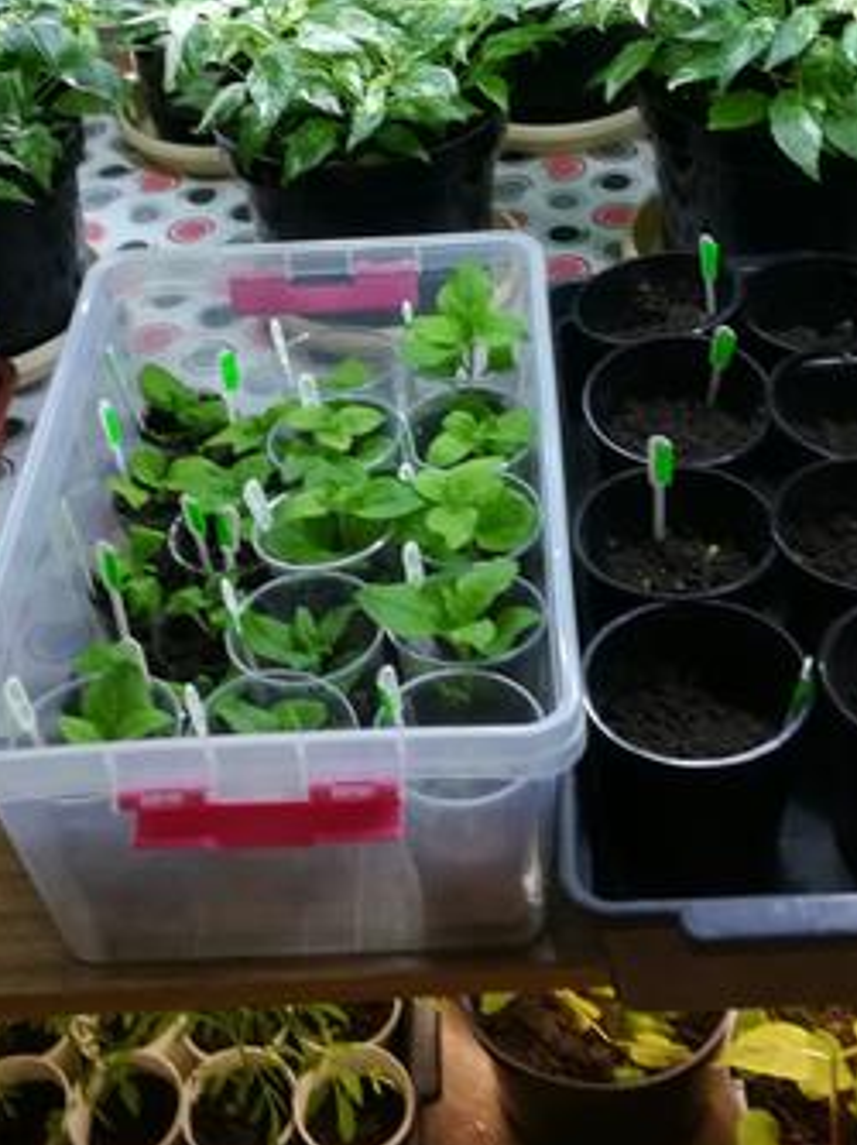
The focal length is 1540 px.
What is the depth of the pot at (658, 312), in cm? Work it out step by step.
Edges: (565, 318), (737, 284)
Real span ~ 10.9 cm
Apparent span = sqrt((737 - 565)**2 + (318 - 284)**2) = 175 px
Depth = focal length * real span / apparent span = 1540 * 10.9 / 175 = 95.9 cm
